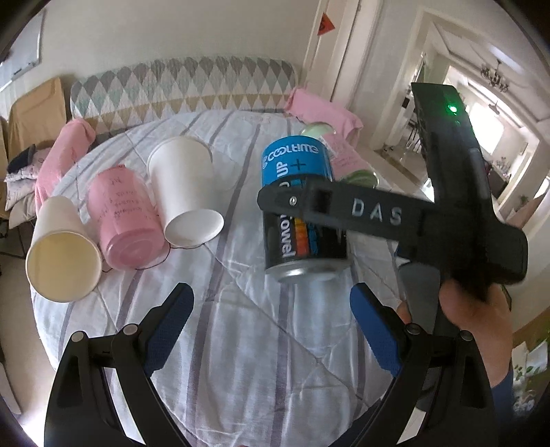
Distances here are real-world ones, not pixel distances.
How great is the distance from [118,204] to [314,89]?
285.4cm

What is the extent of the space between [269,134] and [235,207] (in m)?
0.198

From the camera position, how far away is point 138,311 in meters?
0.131

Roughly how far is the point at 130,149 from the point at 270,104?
134.5cm

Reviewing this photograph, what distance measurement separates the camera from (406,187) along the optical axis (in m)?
2.030

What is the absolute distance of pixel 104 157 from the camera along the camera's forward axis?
244 millimetres

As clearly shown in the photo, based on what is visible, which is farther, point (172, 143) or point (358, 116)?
point (358, 116)

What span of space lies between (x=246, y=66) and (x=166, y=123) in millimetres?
1165

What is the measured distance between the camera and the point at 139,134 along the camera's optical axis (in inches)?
11.86

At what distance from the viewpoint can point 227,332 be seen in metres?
0.138

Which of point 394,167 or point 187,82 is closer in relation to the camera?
point 187,82

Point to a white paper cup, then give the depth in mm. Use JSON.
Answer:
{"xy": [186, 196], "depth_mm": 151}

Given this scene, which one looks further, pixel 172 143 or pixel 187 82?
pixel 187 82

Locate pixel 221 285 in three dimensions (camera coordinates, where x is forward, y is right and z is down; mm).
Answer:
(164, -39, 47)

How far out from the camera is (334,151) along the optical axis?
23.4cm

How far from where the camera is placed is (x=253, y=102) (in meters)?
1.281

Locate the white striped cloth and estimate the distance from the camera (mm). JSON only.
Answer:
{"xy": [241, 327], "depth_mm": 143}

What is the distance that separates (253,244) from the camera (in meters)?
0.197

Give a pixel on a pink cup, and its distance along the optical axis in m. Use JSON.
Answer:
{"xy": [127, 220], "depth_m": 0.126}

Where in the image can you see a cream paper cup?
(62, 251)

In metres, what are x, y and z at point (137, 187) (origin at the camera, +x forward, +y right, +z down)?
(0.147, -0.109, -0.032)
